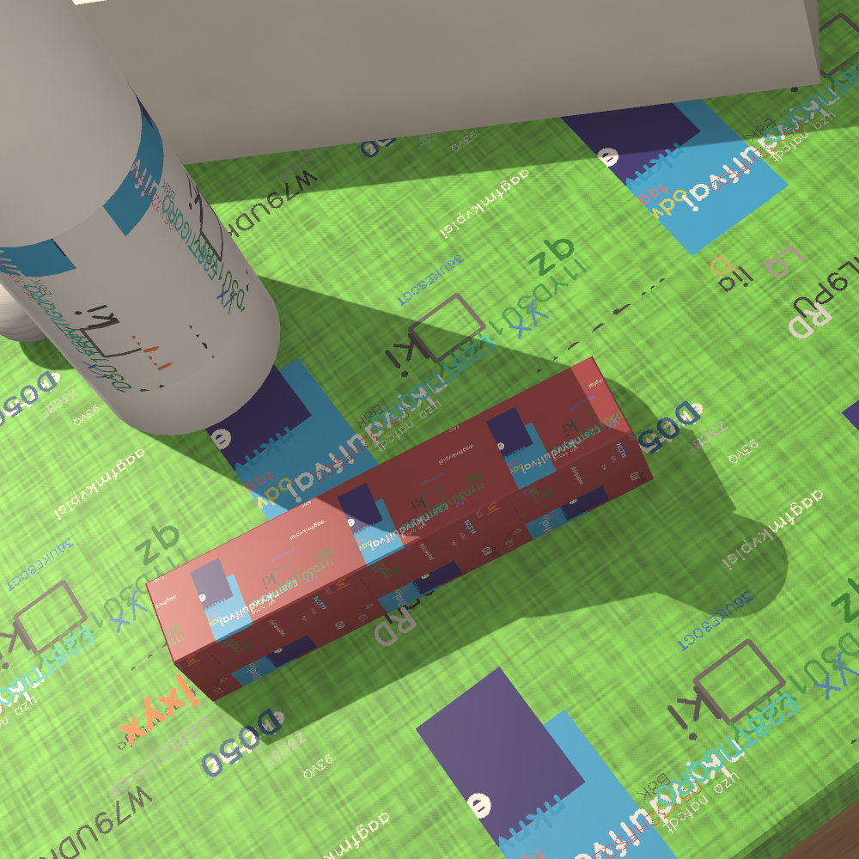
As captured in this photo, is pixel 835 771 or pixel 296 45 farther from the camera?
pixel 296 45

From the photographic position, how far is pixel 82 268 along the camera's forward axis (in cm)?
81.1

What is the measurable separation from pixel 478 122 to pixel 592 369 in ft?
0.57

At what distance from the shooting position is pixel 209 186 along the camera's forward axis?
986mm

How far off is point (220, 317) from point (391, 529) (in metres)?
0.13

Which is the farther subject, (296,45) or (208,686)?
(296,45)

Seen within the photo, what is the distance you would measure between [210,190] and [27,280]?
0.18 meters

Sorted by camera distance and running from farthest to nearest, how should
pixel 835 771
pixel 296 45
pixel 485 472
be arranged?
pixel 296 45, pixel 485 472, pixel 835 771

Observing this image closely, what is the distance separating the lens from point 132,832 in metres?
0.84

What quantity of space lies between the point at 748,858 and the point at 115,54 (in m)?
0.44

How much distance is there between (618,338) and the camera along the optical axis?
0.88 metres

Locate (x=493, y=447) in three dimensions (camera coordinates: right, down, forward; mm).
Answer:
(25, 7, 826)

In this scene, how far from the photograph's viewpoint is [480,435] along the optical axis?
0.83m

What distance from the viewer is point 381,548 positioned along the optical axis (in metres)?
0.82

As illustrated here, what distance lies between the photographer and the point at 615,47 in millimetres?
901

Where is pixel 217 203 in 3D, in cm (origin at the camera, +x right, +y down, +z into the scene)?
(-9.8, -10.5, 98.0)

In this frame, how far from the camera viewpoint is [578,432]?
818mm
